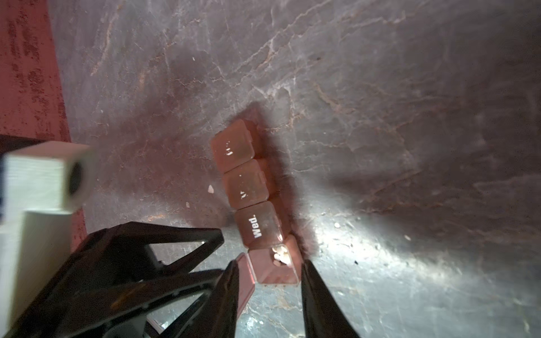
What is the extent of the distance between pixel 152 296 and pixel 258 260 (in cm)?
6.7

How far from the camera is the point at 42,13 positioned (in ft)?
1.499

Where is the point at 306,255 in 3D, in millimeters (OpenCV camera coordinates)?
(29, 65, 145)

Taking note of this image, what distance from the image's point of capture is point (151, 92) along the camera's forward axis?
23.5 cm

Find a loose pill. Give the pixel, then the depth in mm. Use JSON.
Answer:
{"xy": [281, 256], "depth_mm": 131}

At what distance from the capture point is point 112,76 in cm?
29.0

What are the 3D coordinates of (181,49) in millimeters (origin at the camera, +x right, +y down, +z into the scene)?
(-88, -109, 193)

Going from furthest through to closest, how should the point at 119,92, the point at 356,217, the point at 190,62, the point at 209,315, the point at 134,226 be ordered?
the point at 119,92 → the point at 190,62 → the point at 134,226 → the point at 356,217 → the point at 209,315

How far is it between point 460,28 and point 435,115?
3.6cm

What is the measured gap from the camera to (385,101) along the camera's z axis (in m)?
0.104

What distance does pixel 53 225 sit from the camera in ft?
0.360

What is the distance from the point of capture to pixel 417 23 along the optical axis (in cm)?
9.3

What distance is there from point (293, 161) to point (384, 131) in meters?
0.059

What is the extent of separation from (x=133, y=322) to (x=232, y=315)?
0.212ft

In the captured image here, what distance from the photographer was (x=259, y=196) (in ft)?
0.437

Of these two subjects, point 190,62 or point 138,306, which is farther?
point 190,62

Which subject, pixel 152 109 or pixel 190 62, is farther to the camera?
pixel 152 109

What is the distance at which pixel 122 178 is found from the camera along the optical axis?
1.055 ft
